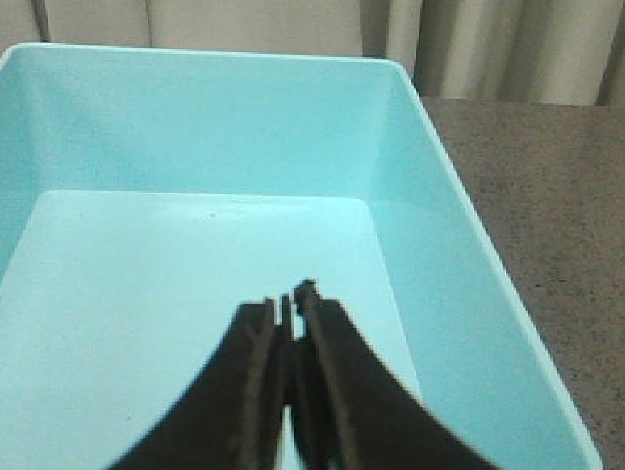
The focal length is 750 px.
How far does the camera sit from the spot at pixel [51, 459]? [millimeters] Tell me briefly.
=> The range from the camera to the spot at pixel [51, 459] is 327 mm.
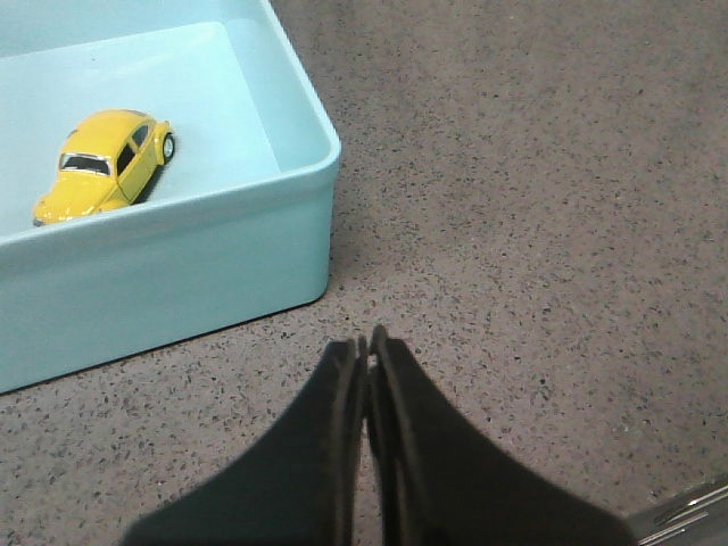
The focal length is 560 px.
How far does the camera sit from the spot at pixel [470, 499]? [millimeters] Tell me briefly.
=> The range from the camera to the spot at pixel [470, 499] is 64 mm.
